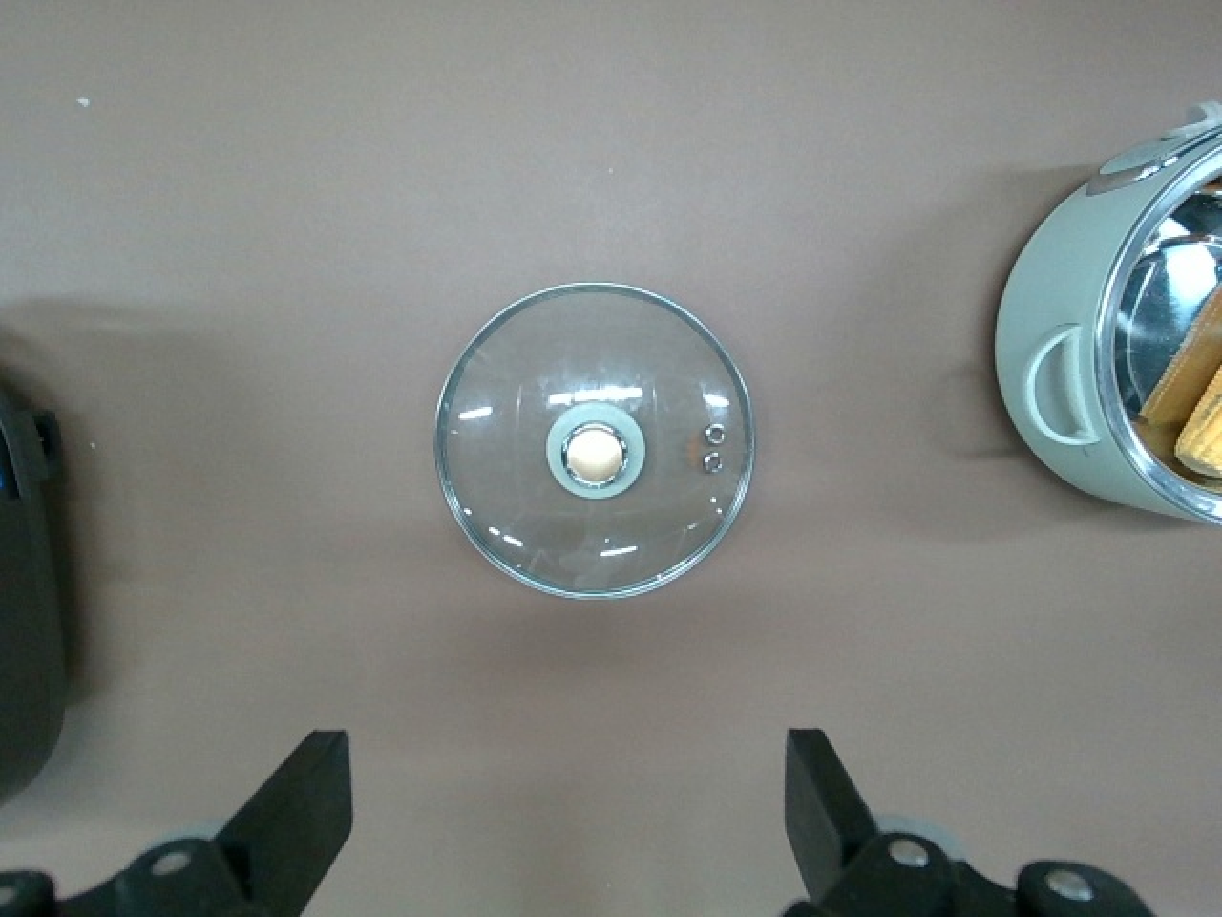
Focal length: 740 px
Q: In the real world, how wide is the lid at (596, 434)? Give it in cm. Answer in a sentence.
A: The lid at (596, 434) has a width of 24.0 cm.
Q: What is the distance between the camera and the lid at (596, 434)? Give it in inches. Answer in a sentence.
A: From where the picture was taken, the lid at (596, 434) is about 20.5 in away.
